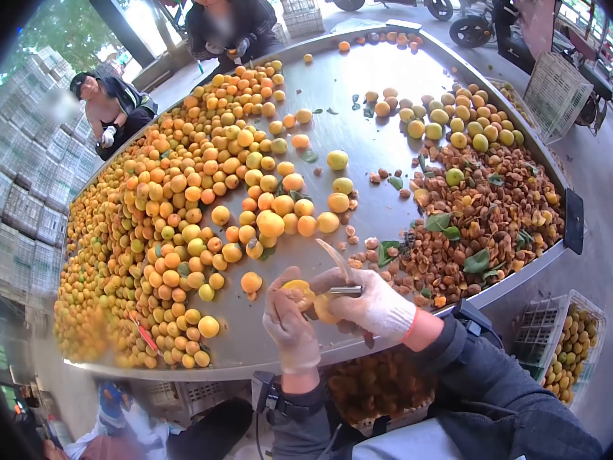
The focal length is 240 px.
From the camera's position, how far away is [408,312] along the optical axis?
0.254m

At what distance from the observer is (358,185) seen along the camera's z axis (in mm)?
525

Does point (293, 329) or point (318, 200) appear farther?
point (318, 200)

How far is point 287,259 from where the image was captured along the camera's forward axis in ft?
1.674

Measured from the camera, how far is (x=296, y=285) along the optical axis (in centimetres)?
29.9

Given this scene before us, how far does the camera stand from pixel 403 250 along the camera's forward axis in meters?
0.430

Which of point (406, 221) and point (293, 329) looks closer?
point (293, 329)

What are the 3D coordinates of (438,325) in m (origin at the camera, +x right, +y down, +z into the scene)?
(0.164, 0.120, 0.244)

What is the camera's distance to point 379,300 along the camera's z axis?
257 millimetres

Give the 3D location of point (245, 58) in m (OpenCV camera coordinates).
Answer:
(-0.341, -0.921, 0.994)

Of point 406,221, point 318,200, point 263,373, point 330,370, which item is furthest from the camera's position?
point 330,370

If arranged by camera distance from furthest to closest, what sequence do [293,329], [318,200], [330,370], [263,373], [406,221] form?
[330,370], [318,200], [406,221], [263,373], [293,329]

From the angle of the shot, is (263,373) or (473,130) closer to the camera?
(263,373)

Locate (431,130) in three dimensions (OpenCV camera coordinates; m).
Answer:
(0.308, -0.251, 0.493)

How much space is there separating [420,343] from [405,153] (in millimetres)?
445

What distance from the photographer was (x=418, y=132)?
1.627ft

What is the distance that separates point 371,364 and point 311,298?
0.406 m

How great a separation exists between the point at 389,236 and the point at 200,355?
1.616 feet

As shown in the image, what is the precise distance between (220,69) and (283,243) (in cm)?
124.0

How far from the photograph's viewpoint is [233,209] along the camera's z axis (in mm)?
600

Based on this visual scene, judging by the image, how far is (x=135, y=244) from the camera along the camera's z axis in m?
0.559

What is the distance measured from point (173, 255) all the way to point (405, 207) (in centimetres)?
55.7

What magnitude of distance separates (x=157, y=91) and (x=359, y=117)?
3131 mm
